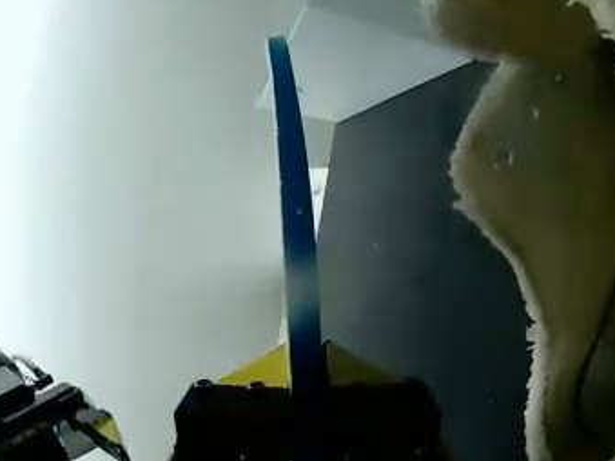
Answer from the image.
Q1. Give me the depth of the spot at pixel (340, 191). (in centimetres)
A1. The depth is 56.0 centimetres.

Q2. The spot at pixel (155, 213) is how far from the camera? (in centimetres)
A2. Somewhere near 141.8 centimetres.

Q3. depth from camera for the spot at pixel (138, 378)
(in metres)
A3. Approximately 1.498 metres.

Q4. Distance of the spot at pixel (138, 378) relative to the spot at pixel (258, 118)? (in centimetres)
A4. Close to 123.1 centimetres.

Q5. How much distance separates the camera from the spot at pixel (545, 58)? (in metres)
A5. 0.087 metres, roughly.

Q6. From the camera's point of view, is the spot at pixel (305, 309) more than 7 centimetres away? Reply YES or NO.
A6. YES

